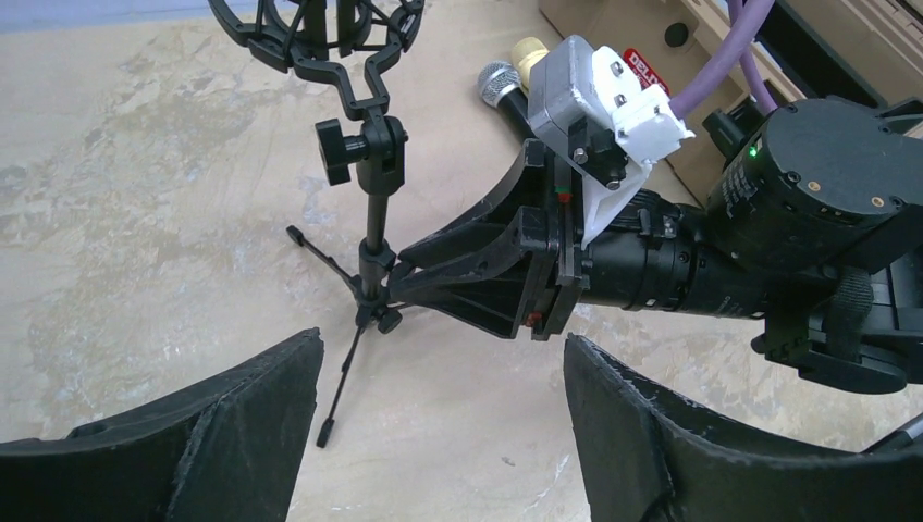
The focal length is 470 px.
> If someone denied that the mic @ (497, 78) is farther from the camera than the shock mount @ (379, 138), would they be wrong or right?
wrong
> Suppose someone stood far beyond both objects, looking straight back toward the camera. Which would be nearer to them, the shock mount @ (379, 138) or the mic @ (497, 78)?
the mic
